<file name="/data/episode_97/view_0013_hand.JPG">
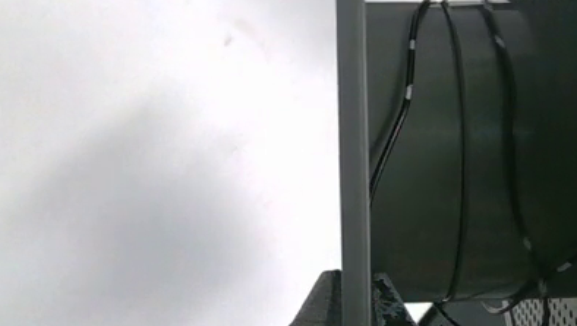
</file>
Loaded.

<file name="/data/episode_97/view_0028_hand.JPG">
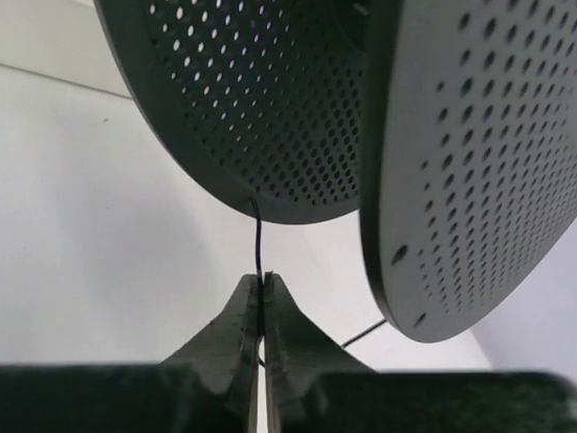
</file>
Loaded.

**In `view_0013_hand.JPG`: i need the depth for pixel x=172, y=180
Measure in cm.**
Roughly 40.7 cm from the viewpoint.

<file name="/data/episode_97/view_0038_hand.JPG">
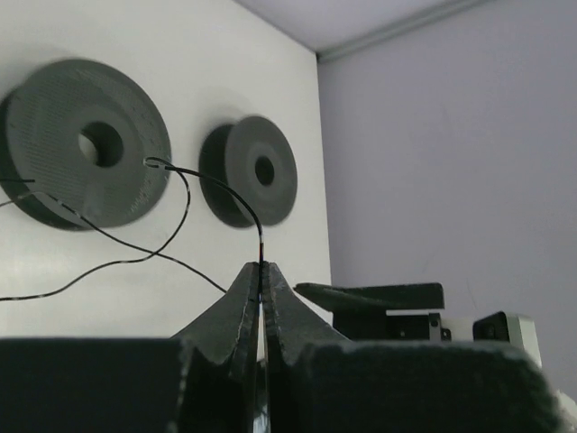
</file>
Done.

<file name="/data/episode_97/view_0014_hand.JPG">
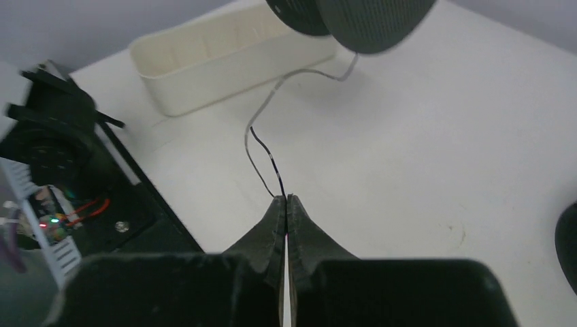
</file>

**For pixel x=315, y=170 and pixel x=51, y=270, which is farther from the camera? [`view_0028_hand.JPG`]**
Pixel x=51, y=270 is the more distant one.

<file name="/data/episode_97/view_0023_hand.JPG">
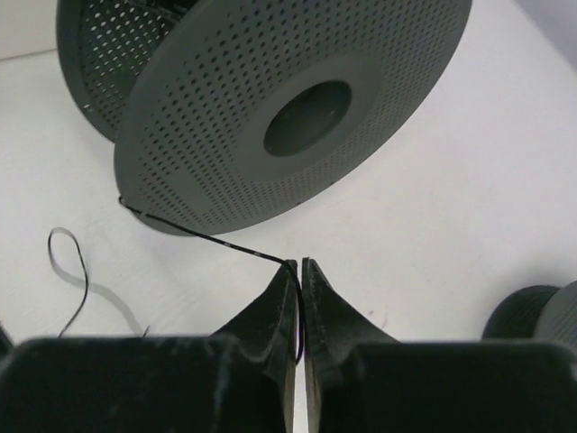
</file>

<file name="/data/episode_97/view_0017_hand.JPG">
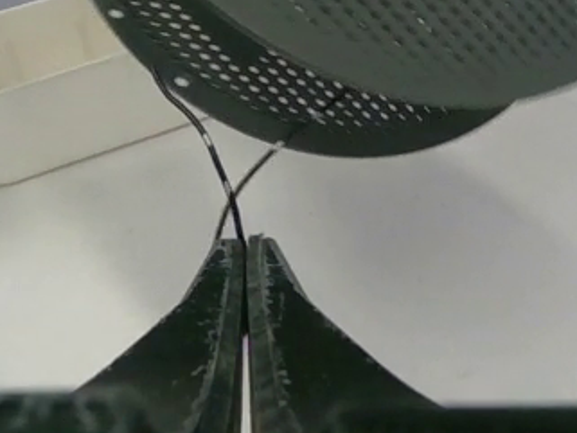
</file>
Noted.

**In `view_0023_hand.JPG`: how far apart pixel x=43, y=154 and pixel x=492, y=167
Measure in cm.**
It comes to 45.3 cm.

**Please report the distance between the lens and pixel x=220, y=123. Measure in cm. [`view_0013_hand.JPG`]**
Maybe 42.6 cm.

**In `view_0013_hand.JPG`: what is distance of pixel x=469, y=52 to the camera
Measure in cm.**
15.1 cm from the camera.

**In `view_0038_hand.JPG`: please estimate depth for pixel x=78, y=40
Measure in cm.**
Estimated at 50.2 cm.

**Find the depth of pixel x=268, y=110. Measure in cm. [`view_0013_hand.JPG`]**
Pixel x=268, y=110 sits about 43.9 cm away.

